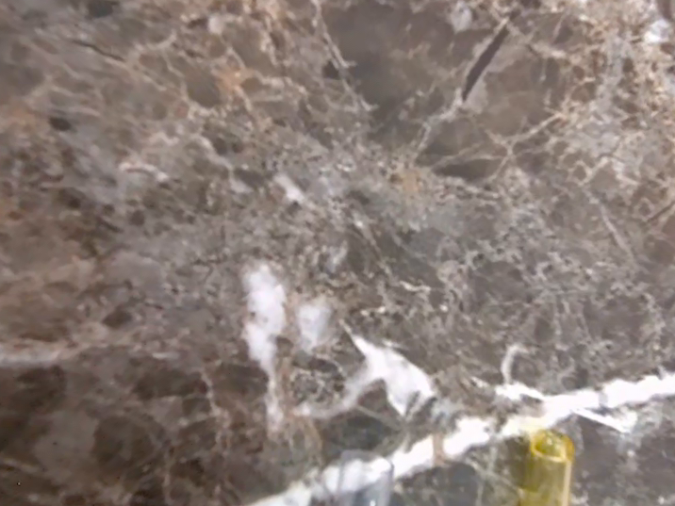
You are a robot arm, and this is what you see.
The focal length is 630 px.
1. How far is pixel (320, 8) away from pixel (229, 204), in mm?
36 mm
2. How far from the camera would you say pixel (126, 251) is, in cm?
9.9 cm
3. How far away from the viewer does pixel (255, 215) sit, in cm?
10.8 cm
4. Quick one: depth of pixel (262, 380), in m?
0.110 m
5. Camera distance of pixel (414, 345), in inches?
4.8 in
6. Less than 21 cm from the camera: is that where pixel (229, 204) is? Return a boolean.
true
